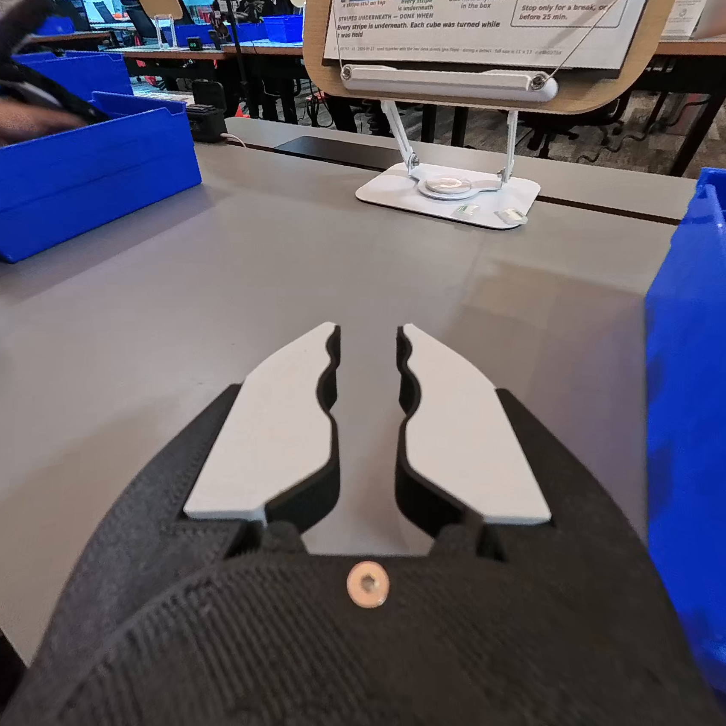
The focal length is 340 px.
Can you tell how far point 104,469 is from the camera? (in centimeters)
around 21.1 cm
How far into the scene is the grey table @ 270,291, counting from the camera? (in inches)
around 12.8 in
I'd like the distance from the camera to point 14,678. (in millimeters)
around 154 mm
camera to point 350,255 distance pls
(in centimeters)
around 36.6 cm
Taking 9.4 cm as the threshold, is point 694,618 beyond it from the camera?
yes
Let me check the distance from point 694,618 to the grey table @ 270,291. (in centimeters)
around 32.7 cm
